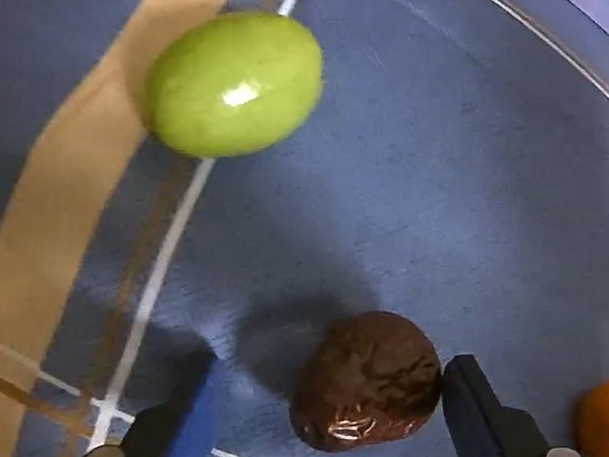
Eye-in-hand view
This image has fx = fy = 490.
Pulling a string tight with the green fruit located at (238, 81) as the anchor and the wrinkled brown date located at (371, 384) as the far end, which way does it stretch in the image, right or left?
right
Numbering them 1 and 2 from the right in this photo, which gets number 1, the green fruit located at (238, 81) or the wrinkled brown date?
the wrinkled brown date
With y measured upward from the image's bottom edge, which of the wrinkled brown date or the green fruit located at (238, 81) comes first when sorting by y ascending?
the wrinkled brown date
